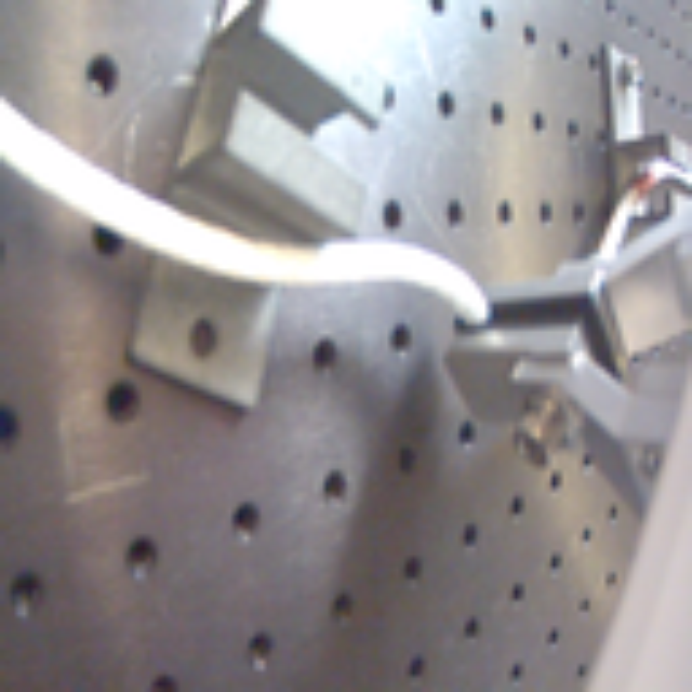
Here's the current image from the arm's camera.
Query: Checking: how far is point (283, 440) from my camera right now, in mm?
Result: 126 millimeters
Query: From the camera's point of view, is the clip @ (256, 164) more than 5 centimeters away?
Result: yes
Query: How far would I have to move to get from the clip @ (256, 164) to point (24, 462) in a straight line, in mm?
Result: 58 millimeters
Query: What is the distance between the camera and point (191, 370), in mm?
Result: 108 millimeters
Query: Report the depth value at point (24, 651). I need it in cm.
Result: 9.1 centimeters
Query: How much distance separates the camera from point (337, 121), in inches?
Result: 5.2 inches
